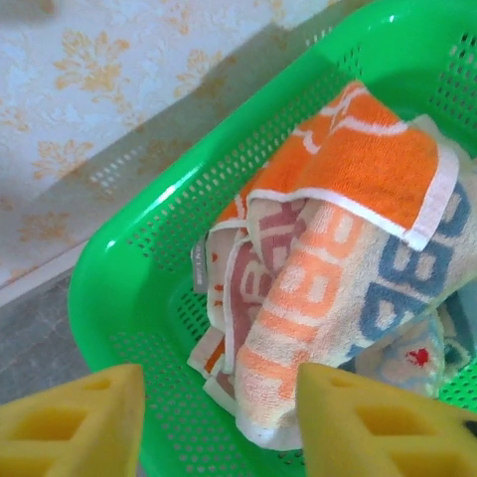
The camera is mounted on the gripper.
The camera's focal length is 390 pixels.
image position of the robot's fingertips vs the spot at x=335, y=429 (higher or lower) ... higher
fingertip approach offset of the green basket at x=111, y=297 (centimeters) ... 18.3
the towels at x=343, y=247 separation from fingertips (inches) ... 6.1
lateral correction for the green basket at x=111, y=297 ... left
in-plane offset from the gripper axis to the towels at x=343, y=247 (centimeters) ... 7.2 to the right, then 3.4 down
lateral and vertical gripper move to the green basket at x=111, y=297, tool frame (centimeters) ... 8.4 to the left, then 10.4 down
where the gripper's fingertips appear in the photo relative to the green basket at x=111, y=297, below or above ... below
